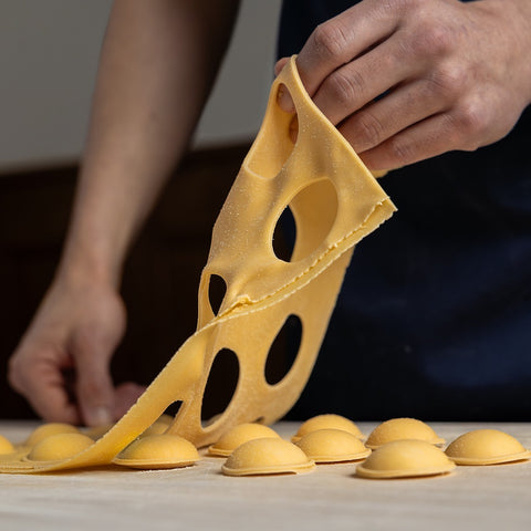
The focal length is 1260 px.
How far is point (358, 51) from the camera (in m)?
0.773
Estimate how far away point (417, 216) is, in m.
1.019
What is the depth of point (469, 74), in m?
0.789
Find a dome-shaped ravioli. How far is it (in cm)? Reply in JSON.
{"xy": [405, 460], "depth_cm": 69.4}
